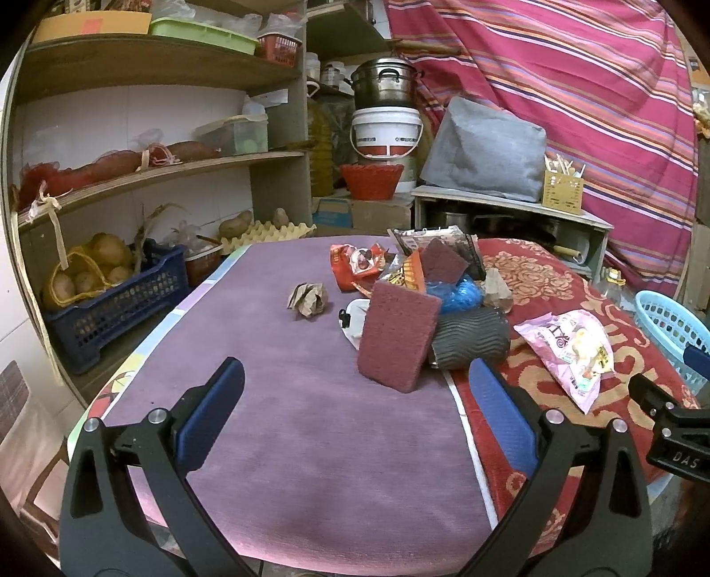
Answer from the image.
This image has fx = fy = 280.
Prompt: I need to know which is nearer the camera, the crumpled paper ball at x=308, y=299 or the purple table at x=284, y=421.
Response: The purple table

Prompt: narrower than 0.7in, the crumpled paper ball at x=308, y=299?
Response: No

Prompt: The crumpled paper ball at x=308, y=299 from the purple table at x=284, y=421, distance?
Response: 15.9cm

